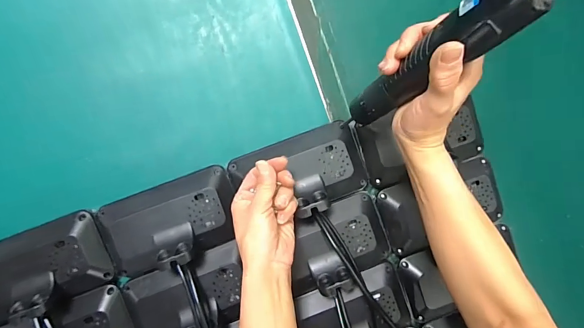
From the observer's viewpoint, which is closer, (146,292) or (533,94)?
(146,292)

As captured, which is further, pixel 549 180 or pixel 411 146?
pixel 549 180

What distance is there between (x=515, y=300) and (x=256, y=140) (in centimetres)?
30.9

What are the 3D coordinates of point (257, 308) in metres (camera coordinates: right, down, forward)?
(-0.033, 0.140, 0.326)

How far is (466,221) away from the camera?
0.991 ft

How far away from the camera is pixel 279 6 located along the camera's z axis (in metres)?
0.43

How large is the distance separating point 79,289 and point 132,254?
7.8 cm

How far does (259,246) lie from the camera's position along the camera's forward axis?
33.3 cm

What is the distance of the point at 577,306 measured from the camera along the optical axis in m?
0.49

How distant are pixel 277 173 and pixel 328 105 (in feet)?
0.42

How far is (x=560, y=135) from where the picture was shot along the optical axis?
48.2 centimetres

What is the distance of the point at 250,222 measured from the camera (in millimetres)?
342

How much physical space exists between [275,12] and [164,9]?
13.4cm

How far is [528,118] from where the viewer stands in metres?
0.50

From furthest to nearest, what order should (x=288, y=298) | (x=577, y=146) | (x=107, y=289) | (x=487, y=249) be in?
1. (x=577, y=146)
2. (x=107, y=289)
3. (x=288, y=298)
4. (x=487, y=249)

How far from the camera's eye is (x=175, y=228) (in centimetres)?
39.7

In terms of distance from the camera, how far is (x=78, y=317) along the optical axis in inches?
15.74

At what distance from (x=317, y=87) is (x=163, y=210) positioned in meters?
0.24

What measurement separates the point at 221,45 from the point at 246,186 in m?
0.18

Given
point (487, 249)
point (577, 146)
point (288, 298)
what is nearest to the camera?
point (487, 249)

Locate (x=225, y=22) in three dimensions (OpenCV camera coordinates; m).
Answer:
(-0.083, -0.176, 0.424)

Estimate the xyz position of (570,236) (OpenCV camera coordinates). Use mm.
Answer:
(410, 107, 486)

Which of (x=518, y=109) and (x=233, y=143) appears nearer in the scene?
(x=233, y=143)
